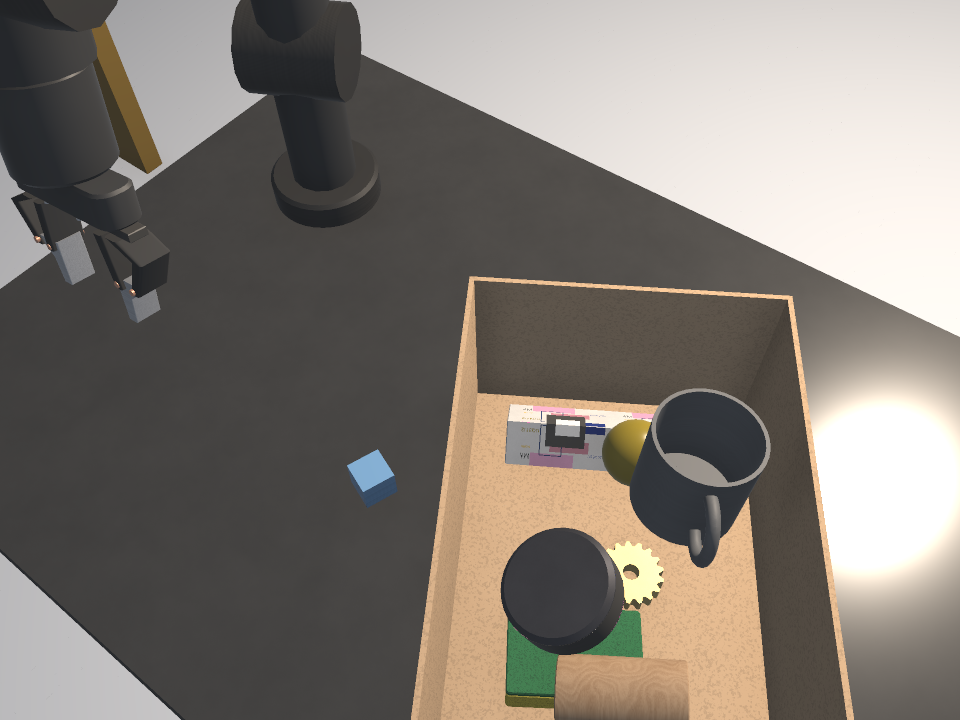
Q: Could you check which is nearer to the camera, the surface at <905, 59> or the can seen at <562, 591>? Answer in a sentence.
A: I'd say the can seen at <562, 591>.
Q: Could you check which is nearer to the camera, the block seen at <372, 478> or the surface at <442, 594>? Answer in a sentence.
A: I'd say the surface at <442, 594>.
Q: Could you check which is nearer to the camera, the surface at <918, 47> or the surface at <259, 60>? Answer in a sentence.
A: I'd say the surface at <259, 60>.
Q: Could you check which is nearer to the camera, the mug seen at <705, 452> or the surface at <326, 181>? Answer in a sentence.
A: I'd say the mug seen at <705, 452>.
